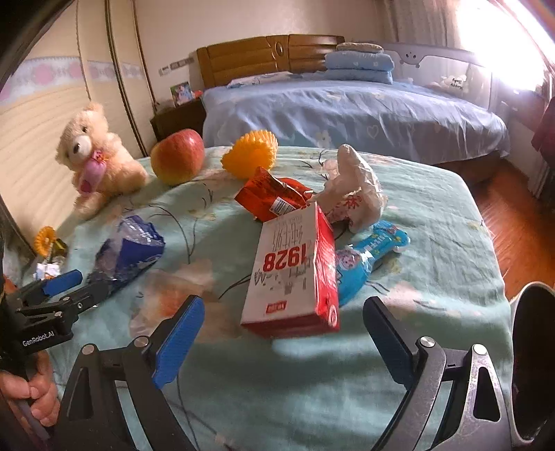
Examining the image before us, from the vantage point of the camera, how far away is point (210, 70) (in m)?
1.538

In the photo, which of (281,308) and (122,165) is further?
(122,165)

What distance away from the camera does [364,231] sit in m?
0.174

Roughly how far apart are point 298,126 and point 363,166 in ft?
1.000

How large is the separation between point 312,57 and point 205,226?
252.1cm

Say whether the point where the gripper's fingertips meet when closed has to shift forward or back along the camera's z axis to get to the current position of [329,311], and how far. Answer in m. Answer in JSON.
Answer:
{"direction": "back", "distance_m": 0.030}

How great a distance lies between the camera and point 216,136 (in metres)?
0.425

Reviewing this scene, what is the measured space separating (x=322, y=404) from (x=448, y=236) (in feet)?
0.566

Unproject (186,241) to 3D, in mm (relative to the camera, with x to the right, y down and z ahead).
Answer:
(-95, 3, 199)

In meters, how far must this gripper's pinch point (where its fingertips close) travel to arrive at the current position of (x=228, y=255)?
0.071

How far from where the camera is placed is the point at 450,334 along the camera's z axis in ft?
0.312

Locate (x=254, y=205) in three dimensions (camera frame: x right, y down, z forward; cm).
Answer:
(-2.2, -2.5, 16.6)

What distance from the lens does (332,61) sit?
111.0 cm

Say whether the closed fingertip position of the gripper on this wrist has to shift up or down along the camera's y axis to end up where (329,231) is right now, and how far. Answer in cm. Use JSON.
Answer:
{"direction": "up", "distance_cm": 4.1}

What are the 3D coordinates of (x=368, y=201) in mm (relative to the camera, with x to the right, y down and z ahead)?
(68, -29, 156)

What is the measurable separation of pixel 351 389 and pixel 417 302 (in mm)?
69

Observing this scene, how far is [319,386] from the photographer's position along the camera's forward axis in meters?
0.097

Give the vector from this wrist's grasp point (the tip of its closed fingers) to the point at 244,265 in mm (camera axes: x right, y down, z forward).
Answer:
(-30, -15, 38)

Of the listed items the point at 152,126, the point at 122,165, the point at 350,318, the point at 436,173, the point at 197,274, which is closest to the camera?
the point at 350,318

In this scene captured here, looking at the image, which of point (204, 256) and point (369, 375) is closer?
point (369, 375)

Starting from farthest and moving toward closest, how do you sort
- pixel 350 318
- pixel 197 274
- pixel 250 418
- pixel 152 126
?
pixel 152 126, pixel 197 274, pixel 350 318, pixel 250 418

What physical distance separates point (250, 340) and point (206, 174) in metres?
0.248

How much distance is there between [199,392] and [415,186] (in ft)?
0.919

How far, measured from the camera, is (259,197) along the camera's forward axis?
16.6 centimetres

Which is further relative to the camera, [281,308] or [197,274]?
[197,274]

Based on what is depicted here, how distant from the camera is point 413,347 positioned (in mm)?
62

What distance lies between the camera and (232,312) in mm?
140
